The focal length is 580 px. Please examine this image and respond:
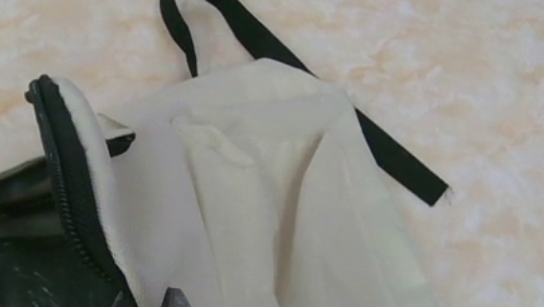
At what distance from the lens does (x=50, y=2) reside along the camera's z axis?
1.658ft

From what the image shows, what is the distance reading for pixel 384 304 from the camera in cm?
43.3

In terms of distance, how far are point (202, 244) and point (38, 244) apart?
4.65 inches

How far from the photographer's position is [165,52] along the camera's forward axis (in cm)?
50.2

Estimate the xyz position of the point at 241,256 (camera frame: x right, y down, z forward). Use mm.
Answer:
(-23, 76, 426)

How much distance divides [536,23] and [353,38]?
0.164 metres

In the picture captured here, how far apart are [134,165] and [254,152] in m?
0.095

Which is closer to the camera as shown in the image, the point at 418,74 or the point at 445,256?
the point at 445,256

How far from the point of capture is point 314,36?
53.1 centimetres

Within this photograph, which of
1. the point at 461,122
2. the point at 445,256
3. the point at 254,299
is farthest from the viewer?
the point at 461,122

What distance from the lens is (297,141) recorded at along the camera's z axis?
476mm

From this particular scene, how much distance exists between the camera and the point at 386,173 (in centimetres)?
49.1

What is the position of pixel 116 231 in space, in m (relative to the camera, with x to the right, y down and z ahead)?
(-0.038, 0.019, 0.138)

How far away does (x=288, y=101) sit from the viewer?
488mm

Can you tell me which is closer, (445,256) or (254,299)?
(254,299)

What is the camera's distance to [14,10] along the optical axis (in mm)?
497

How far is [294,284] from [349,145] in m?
0.123

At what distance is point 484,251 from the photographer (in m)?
0.478

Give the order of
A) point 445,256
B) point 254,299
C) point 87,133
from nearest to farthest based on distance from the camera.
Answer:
point 87,133 → point 254,299 → point 445,256

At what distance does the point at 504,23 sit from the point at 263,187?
0.272 meters

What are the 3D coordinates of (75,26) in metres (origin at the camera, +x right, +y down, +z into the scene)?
(-0.171, -0.112, 0.500)

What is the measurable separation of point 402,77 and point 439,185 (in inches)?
3.97

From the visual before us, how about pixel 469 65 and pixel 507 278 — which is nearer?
pixel 507 278
